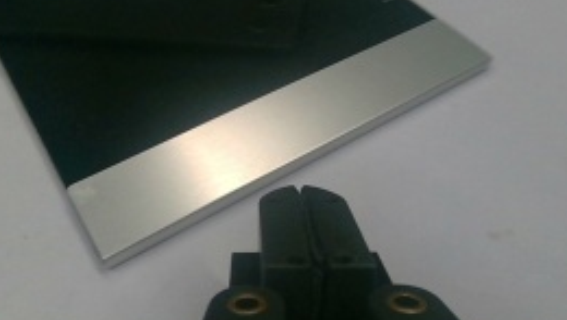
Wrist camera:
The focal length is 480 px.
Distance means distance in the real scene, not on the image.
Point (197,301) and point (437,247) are 7.2 centimetres apart.
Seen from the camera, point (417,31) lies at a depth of 20.1 centimetres.
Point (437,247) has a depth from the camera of 14.1 centimetres.
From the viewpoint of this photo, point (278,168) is 15.2 centimetres away.
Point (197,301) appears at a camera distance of 12.7 centimetres.
